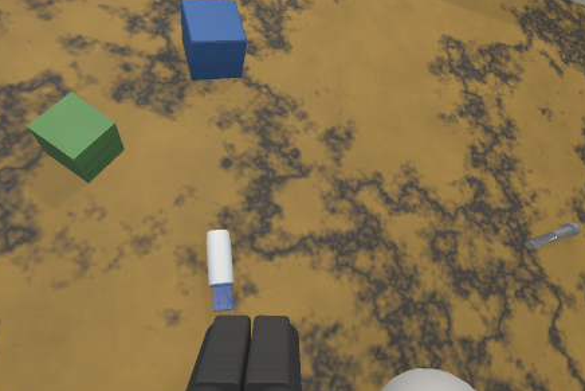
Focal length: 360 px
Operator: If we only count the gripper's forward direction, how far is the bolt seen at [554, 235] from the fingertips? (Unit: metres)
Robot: ~0.187 metres.
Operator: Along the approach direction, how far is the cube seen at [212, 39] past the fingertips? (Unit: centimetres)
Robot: ~18.0 centimetres.
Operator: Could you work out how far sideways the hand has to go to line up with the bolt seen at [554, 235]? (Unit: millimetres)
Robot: Right: 233 millimetres.
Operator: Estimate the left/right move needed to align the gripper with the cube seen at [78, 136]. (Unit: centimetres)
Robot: Left: 10.9 centimetres.
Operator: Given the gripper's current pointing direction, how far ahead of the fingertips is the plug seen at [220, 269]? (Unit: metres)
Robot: ~0.109 metres.
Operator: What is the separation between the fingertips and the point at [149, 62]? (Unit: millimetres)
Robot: ~245 millimetres.
